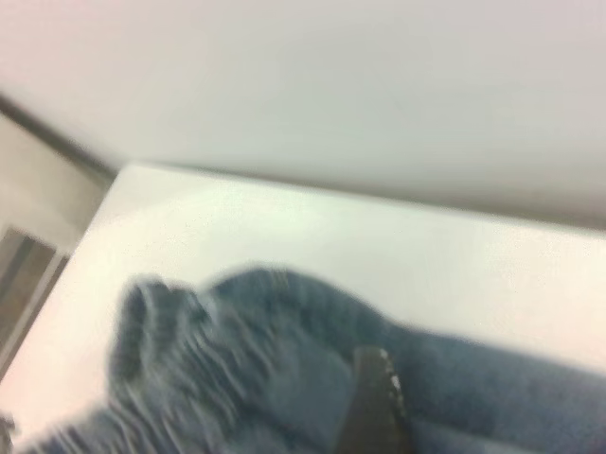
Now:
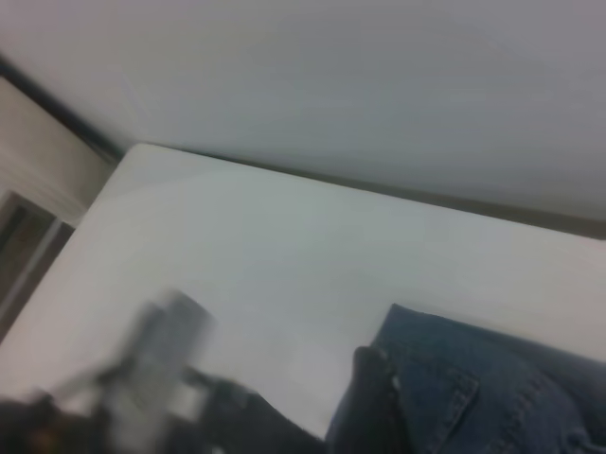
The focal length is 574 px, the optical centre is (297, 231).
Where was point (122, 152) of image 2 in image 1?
[115, 172]
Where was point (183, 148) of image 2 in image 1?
[177, 164]
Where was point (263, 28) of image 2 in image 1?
[242, 20]
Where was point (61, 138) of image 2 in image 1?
[51, 163]
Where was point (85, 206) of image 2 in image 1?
[80, 232]
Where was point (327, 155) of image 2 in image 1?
[328, 158]
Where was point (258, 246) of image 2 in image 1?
[260, 263]
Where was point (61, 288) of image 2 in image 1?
[59, 320]
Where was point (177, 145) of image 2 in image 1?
[171, 160]
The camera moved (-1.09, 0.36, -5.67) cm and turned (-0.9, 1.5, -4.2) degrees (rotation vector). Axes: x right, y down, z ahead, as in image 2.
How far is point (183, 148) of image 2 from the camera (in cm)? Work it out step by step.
Match in image 1: (177, 164)
Lens distortion: small
With the camera's turn undone = (177, 164) rotated by (0.9, -1.5, 4.2) degrees = (167, 145)
Disparity in x = 167 - 183 = -16 px
Pixels from centre = 167 - 297 = -130 px
Depth = (focal length × move right - pixels from centre × move ahead) / disparity = (574 × (-1.09) - (-130) × (-5.67)) / (-16) = (-625.66 - 737.1) / (-16) = -1362.76 / (-16) = 85.2 cm
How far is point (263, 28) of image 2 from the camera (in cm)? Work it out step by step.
Match in image 1: (242, 20)
Lens distortion: small
With the camera's turn undone = (242, 20) rotated by (0.9, -1.5, 4.2) degrees = (243, 5)
Disparity in y = 5 - 28 = -23 px
Pixels from centre = 5 - 231 = -226 px
Depth = (focal length × move down - pixels from centre × move ahead) / disparity = (574 × 0.36 - (-226) × (-5.67)) / (-23) = (206.64 - 1281.42) / (-23) = -1074.78 / (-23) = 46.7 cm
